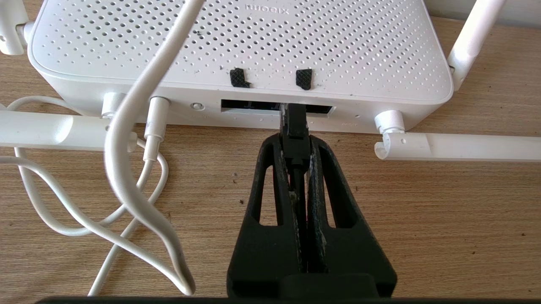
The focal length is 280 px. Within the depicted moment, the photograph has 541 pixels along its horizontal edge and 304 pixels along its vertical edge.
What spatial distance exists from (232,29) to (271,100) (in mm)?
38

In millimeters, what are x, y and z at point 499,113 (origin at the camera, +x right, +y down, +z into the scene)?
(150, -28, 180)

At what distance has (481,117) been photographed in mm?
177

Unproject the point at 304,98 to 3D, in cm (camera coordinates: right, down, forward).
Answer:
(1.5, -2.6, 12.3)

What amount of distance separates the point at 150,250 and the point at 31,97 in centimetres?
9.6

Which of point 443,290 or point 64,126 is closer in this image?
point 64,126

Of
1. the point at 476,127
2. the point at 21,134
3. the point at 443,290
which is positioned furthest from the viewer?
the point at 476,127

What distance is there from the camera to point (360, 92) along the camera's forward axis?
12.3 cm

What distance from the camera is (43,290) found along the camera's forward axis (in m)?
0.11

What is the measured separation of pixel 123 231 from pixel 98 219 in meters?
0.01

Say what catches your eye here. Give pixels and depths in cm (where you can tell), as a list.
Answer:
- ethernet cable [294,122]
- router [241,47]: 12.5 cm

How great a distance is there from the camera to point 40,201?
4.64 inches

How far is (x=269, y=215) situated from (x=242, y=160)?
0.102ft

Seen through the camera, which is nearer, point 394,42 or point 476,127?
point 394,42

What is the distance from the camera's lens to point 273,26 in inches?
5.17

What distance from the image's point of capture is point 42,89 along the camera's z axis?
0.14 metres

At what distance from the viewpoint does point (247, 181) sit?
13.7 cm

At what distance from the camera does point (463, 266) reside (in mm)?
137
